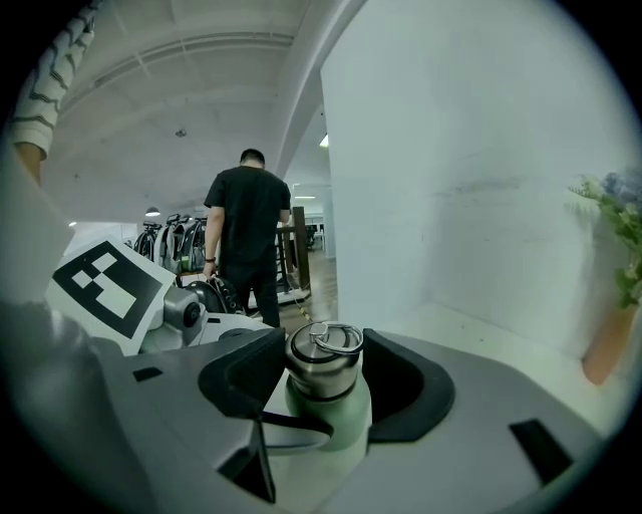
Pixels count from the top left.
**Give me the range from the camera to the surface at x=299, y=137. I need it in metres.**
around 1.558m

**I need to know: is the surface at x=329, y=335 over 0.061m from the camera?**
yes

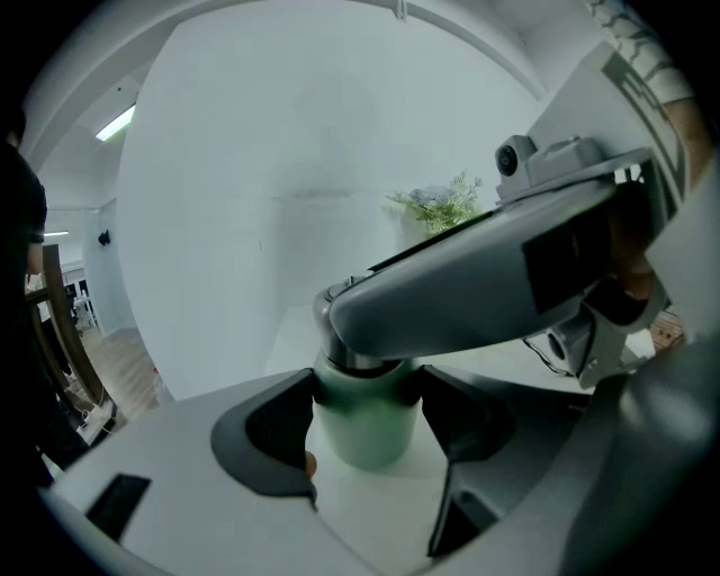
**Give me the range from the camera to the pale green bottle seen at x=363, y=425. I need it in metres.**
around 0.096m

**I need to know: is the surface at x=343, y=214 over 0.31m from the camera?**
yes

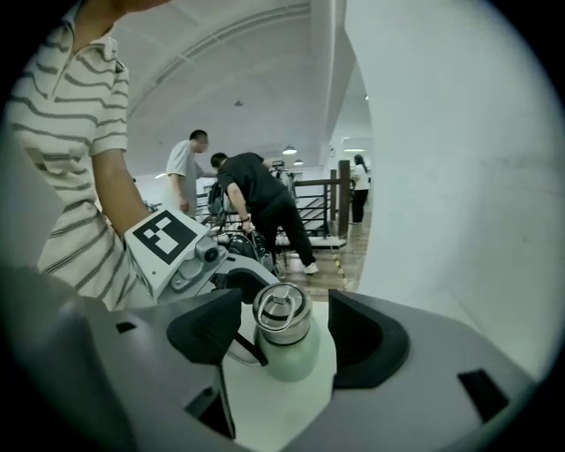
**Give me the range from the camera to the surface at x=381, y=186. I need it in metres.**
around 0.549m

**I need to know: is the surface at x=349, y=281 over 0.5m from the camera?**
yes

